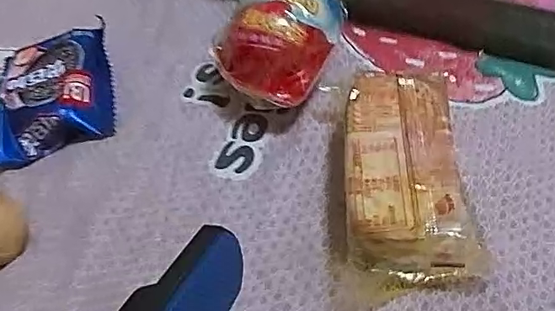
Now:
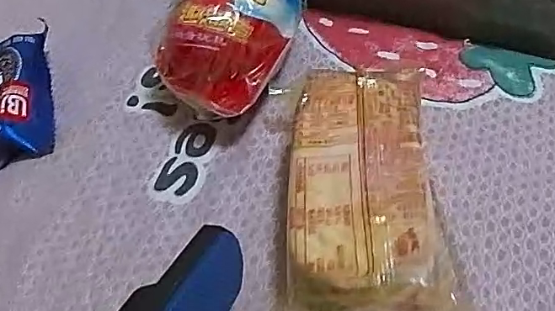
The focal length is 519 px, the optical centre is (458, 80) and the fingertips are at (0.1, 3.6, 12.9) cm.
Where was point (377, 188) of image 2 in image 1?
[419, 164]
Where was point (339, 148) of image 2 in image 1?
[386, 132]
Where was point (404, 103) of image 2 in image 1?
[436, 99]
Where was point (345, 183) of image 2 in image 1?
[393, 159]
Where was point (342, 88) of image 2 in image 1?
[385, 86]
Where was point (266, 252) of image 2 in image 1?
[319, 219]
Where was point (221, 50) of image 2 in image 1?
[280, 50]
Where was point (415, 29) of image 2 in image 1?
[437, 41]
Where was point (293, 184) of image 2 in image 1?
[350, 159]
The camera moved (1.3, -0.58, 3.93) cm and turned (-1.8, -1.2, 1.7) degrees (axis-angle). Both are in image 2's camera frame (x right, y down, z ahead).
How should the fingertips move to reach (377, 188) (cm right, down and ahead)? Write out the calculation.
In image 1: (419, 164)
Lens distortion: small
With the camera's turn undone = (419, 164) rotated by (1.8, 1.2, -1.7) degrees = (432, 148)
Parallax in x = 432 - 377 = 55 px
Pixels from centre = 432 - 458 = -26 px
Depth = (focal length × move right - pixels from centre × move ahead) / parallax = (519 × 1.3 - (-26) × 3.93) / 55 = (674.7 - (-102.18)) / 55 = 776.88 / 55 = 14.1 cm
Right of the camera = (x - centre x) × depth / focal length = (377 - 458) × 14.1 / 519 = -2.2 cm
Down from the camera = (y - centre y) × depth / focal length = (188 - 80) × 14.1 / 519 = 2.9 cm
From the fingertips = (right, down, depth) - fingertips = (-2.2, 2.9, 14.1) - (0.1, 3.6, 12.9) = (-2.3, -0.7, 1.2) cm
Is that point where the fingertips would close? maybe
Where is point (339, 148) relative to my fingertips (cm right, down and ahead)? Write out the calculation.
In image 1: (386, 132)
Lens distortion: small
With the camera's turn undone = (386, 132) rotated by (1.8, 1.2, -1.7) degrees = (399, 117)
Parallax in x = 399 - 339 = 60 px
Pixels from centre = 399 - 458 = -59 px
Depth = (focal length × move right - pixels from centre × move ahead) / parallax = (519 × 1.3 - (-59) × 3.93) / 60 = (674.7 - (-231.87)) / 60 = 906.57 / 60 = 15.1 cm
Right of the camera = (x - centre x) × depth / focal length = (339 - 458) × 15.1 / 519 = -3.5 cm
Down from the camera = (y - centre y) × depth / focal length = (148 - 80) × 15.1 / 519 = 2.0 cm
From the fingertips = (right, down, depth) - fingertips = (-3.5, 2.0, 15.1) - (0.1, 3.6, 12.9) = (-3.6, -1.6, 2.2) cm
Is that point where the fingertips would close? no
